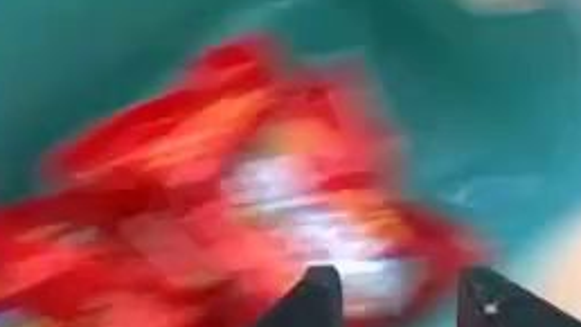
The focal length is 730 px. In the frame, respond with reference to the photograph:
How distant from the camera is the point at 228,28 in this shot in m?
0.248

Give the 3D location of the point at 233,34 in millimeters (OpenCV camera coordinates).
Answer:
(-19, -43, 248)

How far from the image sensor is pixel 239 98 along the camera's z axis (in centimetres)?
21.0

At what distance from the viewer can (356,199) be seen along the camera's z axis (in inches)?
8.00

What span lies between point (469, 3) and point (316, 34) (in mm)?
64

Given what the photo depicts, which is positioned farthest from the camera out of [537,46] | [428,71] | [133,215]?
[428,71]

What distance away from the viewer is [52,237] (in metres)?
0.203

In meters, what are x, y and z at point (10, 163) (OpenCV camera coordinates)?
(-0.084, 0.000, 0.225)

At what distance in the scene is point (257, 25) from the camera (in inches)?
9.81

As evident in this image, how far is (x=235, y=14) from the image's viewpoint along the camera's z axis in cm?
24.6

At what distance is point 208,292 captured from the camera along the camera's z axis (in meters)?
0.203

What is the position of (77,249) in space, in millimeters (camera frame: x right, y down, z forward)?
(-58, 23, 204)

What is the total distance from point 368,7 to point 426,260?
0.291ft

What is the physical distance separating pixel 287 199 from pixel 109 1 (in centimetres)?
7.6

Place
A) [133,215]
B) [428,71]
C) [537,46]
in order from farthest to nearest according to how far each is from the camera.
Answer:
[428,71] > [133,215] > [537,46]

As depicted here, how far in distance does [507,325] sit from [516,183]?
0.147m

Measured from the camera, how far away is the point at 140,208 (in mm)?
205

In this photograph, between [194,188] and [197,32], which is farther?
[197,32]

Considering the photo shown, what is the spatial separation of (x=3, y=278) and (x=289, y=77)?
3.70 inches

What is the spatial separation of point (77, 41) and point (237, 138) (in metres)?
0.055

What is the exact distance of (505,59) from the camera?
0.203 meters
